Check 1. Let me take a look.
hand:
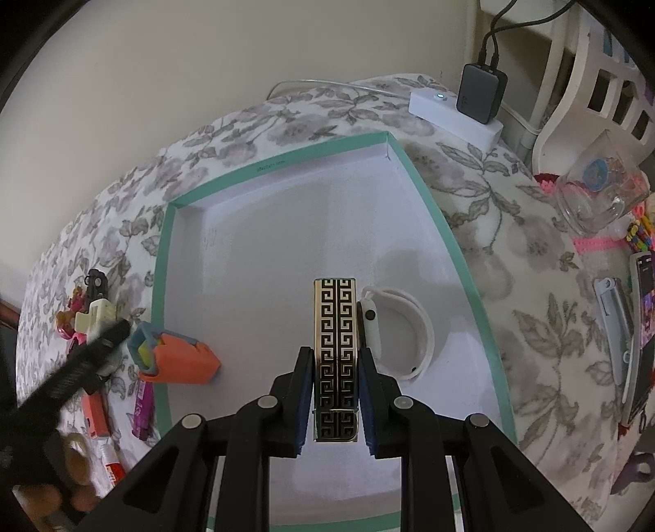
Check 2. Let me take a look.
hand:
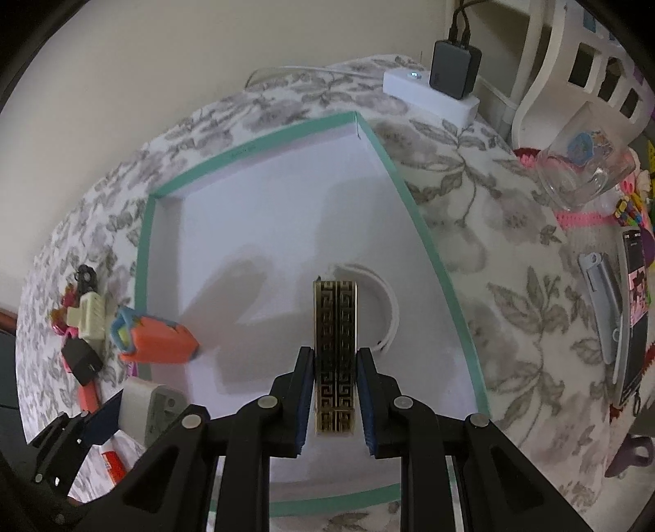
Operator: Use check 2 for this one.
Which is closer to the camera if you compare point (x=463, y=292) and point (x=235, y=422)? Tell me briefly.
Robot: Looks like point (x=235, y=422).
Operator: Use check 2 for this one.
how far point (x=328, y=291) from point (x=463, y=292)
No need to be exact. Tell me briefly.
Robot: About 0.10 m.
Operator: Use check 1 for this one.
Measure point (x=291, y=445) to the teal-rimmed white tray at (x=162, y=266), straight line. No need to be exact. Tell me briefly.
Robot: Looks like 0.20 m.
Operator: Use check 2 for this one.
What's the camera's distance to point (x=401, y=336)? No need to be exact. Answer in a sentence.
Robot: That's 0.16 m.
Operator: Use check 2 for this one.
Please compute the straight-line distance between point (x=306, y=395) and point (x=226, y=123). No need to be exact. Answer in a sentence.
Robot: They're about 0.34 m apart.
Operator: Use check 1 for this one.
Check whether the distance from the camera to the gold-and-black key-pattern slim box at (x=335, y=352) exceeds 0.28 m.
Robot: No
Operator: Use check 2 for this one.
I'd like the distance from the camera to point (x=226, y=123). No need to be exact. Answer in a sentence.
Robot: That's 0.26 m.
